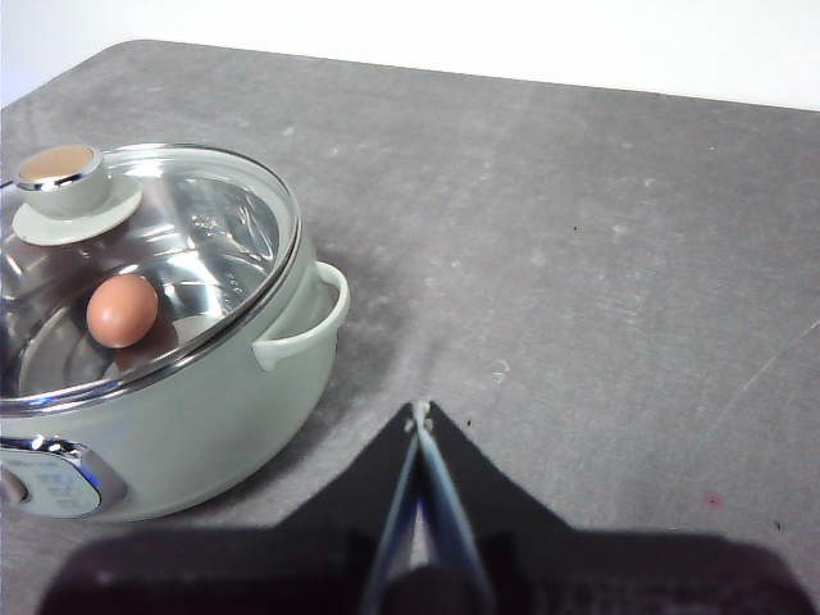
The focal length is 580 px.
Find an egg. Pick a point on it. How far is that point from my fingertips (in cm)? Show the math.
Where the fingertips would meet: at (419, 417), depth ≈ 13.4 cm
Egg: at (123, 311), depth ≈ 38.8 cm
Forward = object depth - fingertip depth = 38.8 - 13.4 = 25.4 cm
Right of the fingertips ≈ -19.8 cm
Down from the fingertips ≈ -2.2 cm
Total distance = sqrt(forward^2 + right^2 + down^2) = sqrt(25.4^2 + (-19.8)^2 + (-2.2)^2) = 32.3 cm
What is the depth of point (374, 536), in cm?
7.5
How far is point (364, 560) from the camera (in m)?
0.067
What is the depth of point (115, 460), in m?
0.302
